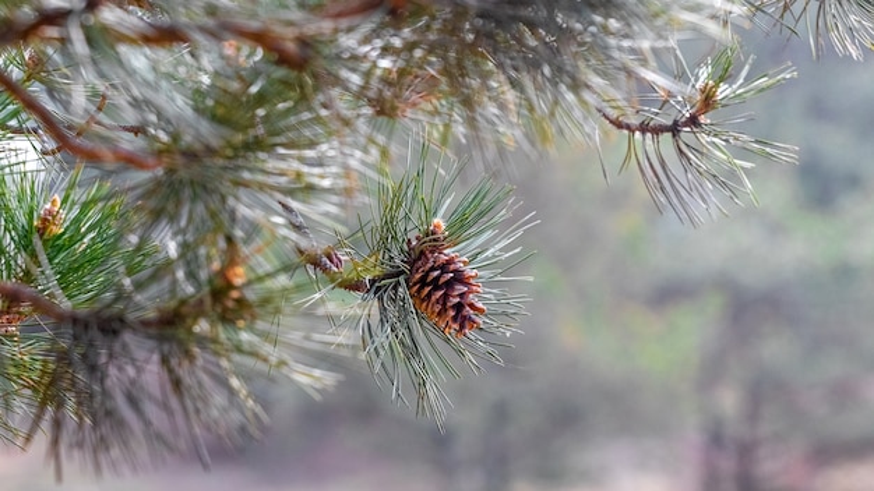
Prompt: How long is the pine cone at (446, 289) physically?
Response: 5.1 centimeters

Prompt: Can the hand, opened 5.7 centimeters, get around the pine cone at (446, 289)? Reply YES or NO.
Response: YES

Prompt: how wide would u say the brown twig at (654, 126) is
Response: 0.6 centimeters

